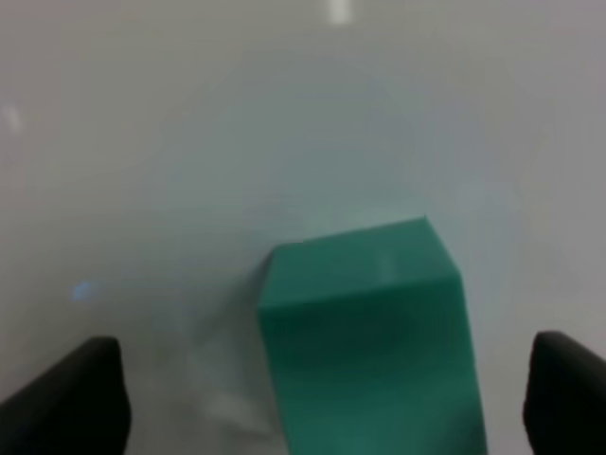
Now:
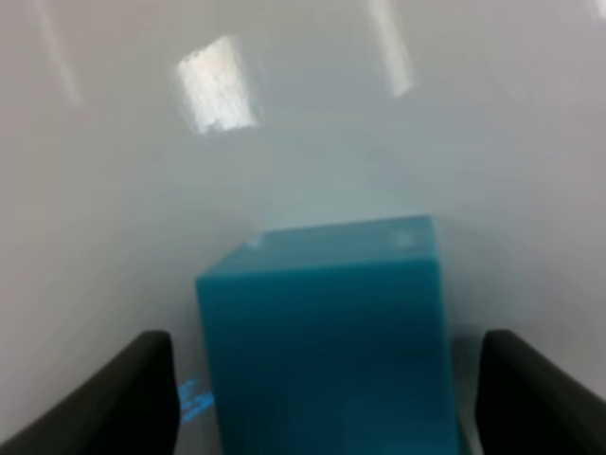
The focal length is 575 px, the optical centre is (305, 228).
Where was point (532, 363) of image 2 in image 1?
on the gripper
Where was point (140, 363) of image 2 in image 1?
on the gripper
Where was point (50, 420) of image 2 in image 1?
on the gripper
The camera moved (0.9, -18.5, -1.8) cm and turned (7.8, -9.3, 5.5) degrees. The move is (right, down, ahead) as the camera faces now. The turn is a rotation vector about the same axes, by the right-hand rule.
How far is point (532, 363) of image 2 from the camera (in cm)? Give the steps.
Same point in image 1: it moves with the camera, so can't triangulate
Depth: about 10.1 cm
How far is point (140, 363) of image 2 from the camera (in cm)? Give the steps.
Same point in image 1: it moves with the camera, so can't triangulate
Depth: about 10.3 cm
